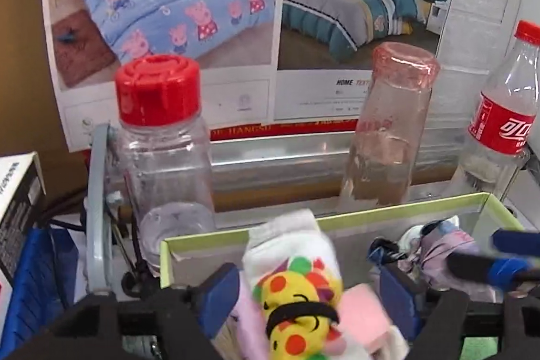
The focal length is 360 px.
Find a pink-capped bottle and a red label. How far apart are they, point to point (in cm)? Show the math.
Pink-capped bottle: at (389, 125), depth ≈ 26.6 cm
Red label: at (503, 115), depth ≈ 28.9 cm
Gap in the image plane ≈ 11.6 cm
Depth gap = 28.9 − 26.6 = 2.3 cm
Total distance = √(gap in the image plane² + depth gap²) = √(11.6² + 2.3²) = 11.8 cm
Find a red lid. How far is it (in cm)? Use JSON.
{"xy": [160, 93], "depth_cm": 17.5}
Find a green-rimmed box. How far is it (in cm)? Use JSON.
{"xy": [401, 211], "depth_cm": 26.8}
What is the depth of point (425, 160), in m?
0.367
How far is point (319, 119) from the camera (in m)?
0.374
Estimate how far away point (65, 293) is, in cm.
23.0
